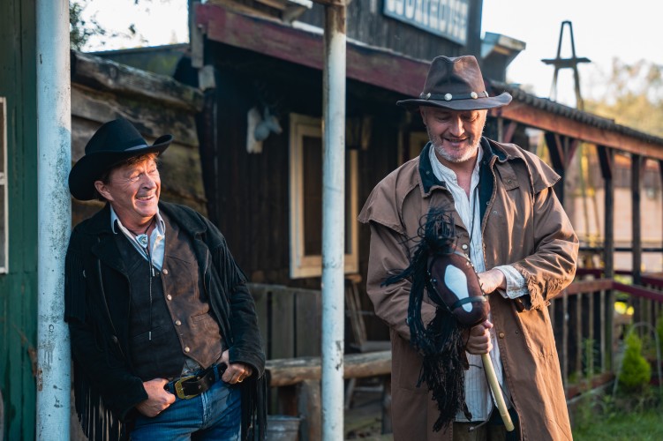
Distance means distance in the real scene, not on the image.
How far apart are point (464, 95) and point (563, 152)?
5103mm

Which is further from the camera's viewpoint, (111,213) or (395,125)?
(395,125)

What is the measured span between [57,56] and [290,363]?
2759 mm

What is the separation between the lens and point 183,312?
2.91 meters

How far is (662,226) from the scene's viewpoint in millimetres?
33375

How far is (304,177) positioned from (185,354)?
5.34 metres

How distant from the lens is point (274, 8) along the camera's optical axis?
7367 millimetres

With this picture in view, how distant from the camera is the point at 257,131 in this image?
7.23 meters

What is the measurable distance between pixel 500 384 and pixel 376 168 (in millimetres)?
6418

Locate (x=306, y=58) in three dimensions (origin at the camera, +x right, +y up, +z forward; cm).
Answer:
(-19, 125, 623)

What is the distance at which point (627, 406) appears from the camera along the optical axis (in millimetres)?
7602

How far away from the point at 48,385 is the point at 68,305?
29cm

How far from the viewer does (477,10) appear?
10.8 metres

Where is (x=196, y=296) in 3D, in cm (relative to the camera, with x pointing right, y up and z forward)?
(-50, -28, 297)

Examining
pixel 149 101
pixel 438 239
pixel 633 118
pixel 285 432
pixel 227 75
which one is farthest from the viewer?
pixel 633 118

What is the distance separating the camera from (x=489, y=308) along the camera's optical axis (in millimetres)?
2646

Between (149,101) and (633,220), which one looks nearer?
(149,101)

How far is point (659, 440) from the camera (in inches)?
248

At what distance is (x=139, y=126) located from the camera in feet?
18.7

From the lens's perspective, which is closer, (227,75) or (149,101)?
(149,101)

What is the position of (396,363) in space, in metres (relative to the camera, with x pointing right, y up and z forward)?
(0.24, -0.52, 2.92)

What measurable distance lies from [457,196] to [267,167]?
4808 mm

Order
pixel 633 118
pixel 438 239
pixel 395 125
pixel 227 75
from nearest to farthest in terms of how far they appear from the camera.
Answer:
1. pixel 438 239
2. pixel 227 75
3. pixel 395 125
4. pixel 633 118
